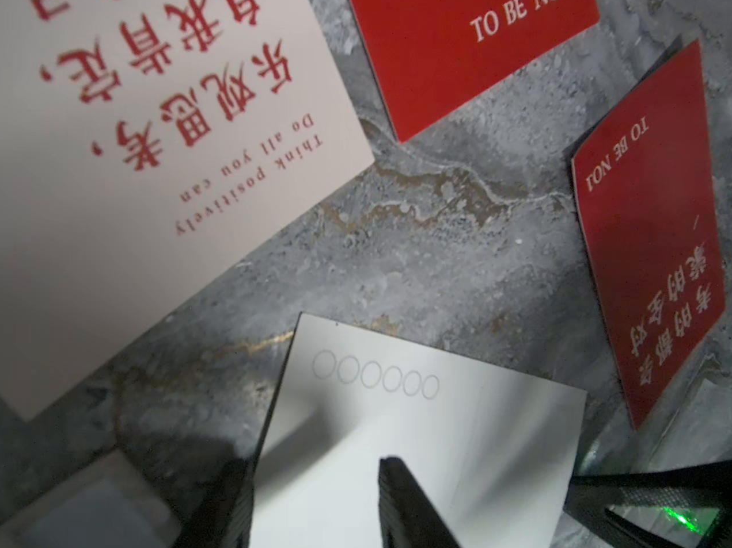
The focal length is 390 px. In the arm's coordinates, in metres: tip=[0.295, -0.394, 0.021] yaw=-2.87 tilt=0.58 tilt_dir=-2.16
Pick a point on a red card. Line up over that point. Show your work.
Red card: at (643, 159)
Where the gripper would land: (300, 459)
Error right in the picture ≈ 0.156 m
Error up in the picture ≈ 0.083 m
Picture right, in the arm's axes = (cos(yaw), sin(yaw)) = (cos(-2.87), sin(-2.87)) = (-0.963, -0.268)
Picture up, in the arm's axes = (-sin(yaw), cos(yaw)) = (0.268, -0.963)
Move = error right × picture right + error up × picture up = 0.156 × (-0.963, -0.268) + 0.083 × (0.268, -0.963) = (-0.128, -0.122) m
New position = tip + move = (0.295, -0.394) + (-0.128, -0.122) = (0.167, -0.516) m
Length of the move = √((-0.128)² + (-0.122)²) = 0.177 m
Lined up to begin with (within 0.02 m)? 0.177 ≥ 0.02, so no
